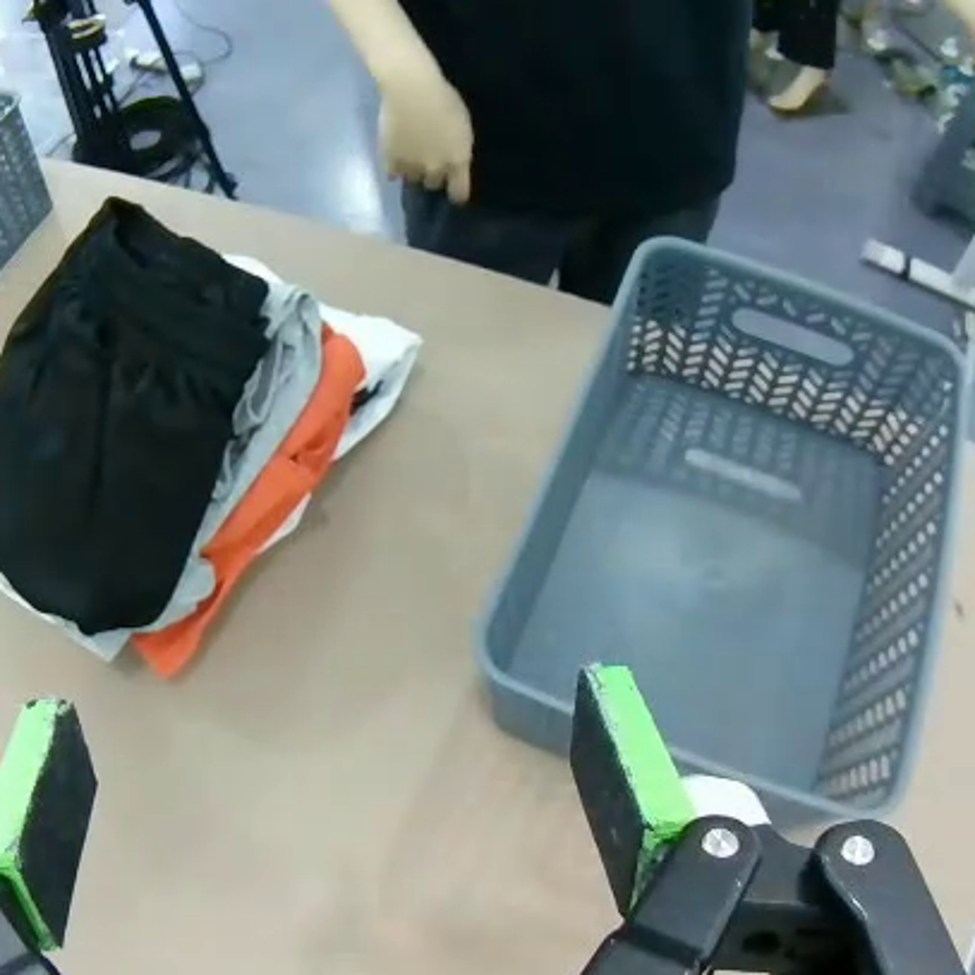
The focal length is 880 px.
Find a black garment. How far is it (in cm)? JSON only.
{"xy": [108, 425], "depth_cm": 44.8}
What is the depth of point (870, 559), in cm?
51.4
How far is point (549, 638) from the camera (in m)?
0.520
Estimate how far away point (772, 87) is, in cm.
212.3
